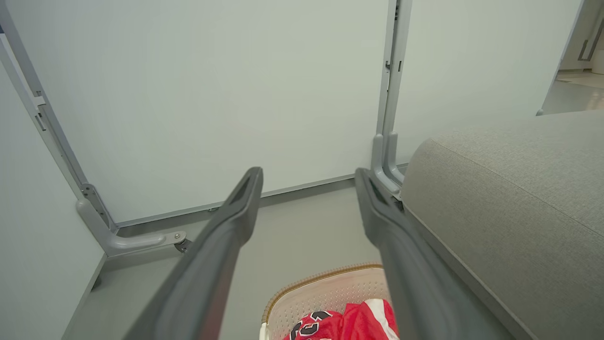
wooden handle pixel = No wooden handle in view
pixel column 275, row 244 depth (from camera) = 0.74 meters
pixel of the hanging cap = Hanging cap not visible
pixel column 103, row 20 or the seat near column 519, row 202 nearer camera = The seat near column 519, row 202
